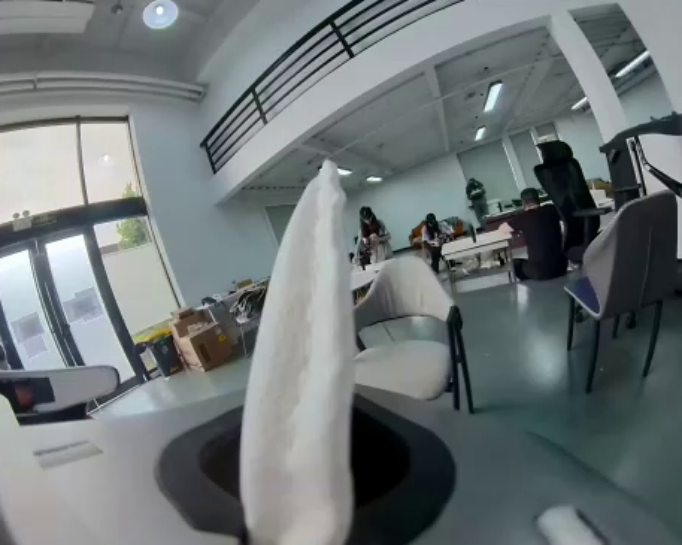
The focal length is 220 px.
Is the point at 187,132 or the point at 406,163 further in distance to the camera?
the point at 406,163

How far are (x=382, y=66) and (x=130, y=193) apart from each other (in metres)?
3.981

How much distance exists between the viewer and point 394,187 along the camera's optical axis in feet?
20.210

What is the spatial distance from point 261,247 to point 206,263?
1.307 meters

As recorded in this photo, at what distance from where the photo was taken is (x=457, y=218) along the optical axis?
578.8 cm

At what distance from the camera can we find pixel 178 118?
3.169 metres

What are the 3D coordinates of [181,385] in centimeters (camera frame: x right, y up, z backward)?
(-183.9, -135.1, -209.9)

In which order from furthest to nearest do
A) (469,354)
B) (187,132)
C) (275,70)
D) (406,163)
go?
(406,163) > (187,132) > (275,70) > (469,354)

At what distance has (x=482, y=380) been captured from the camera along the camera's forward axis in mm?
1091

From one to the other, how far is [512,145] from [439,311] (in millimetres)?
6761

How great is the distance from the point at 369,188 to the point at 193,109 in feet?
16.204

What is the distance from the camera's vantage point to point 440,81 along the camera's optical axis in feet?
8.189

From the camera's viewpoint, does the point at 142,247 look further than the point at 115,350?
Yes

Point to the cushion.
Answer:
(296, 400)

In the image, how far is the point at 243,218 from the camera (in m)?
4.210

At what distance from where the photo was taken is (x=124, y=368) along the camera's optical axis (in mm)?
2226

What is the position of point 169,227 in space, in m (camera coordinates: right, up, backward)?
(-2.691, 0.715, -2.938)

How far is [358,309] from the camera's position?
1044mm
